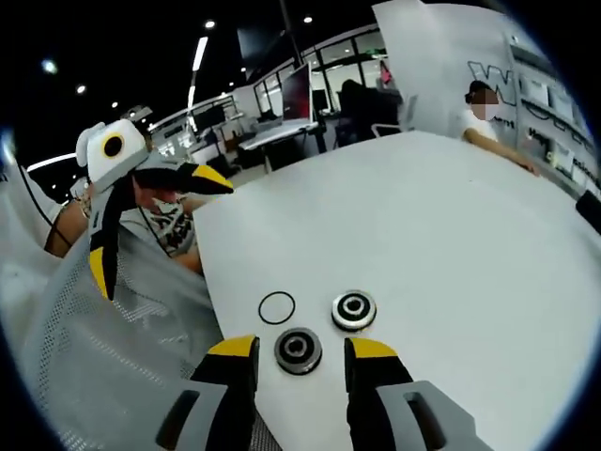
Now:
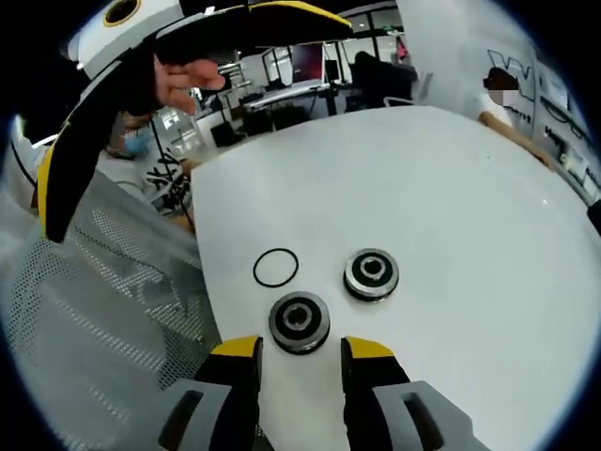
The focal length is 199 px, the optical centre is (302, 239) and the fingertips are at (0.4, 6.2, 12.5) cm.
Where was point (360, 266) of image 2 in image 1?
[343, 305]
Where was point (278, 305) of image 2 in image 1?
[280, 339]
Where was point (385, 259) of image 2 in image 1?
[364, 298]
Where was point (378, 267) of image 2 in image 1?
[358, 305]
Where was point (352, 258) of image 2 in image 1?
[337, 299]
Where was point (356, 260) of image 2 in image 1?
[340, 301]
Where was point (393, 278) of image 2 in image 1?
[371, 312]
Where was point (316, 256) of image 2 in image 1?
[310, 293]
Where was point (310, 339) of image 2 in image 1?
[307, 362]
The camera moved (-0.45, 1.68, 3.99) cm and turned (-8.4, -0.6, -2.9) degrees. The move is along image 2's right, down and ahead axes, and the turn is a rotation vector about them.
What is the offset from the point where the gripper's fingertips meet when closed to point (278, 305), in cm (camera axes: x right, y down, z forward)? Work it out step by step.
Match in image 1: (280, 339)
Lens distortion: small
Corrected for the turn = (280, 339) rotated by (8.4, 0.6, 2.9) degrees = (279, 304)
Shift in x = 279 - 278 = 1 px, too small to triangulate
Depth by eye ≈ 13.5 cm
Right of the camera ≈ -1.7 cm
Down from the camera ≈ 4.7 cm
From the fingertips = (right, down, depth) - fingertips = (-1.7, 4.7, 13.5) - (0.4, 6.2, 12.5) = (-2.1, -1.5, 1.0) cm
Between the fingers? maybe
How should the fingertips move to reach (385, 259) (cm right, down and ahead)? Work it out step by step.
Match in image 1: (364, 298)
Lens distortion: small
Corrected for the turn = (364, 298) rotated by (8.4, 0.6, 2.9) degrees = (362, 270)
Shift in x = 362 - 385 = -23 px
Pixels from centre = 362 - 302 = 60 px
Depth = (focal length * move right - pixels from centre * move ahead) / shift = (199 * (-0.45) - 60 * 3.99) / (-23) = (-89.55 - 239.4) / (-23) = -328.95 / (-23) = 14.3 cm
Right of the camera ≈ 6.4 cm
Down from the camera ≈ 1.6 cm
From the fingertips = (right, down, depth) - fingertips = (6.4, 1.6, 14.3) - (0.4, 6.2, 12.5) = (6.0, -4.6, 1.8) cm
Between the fingers? no
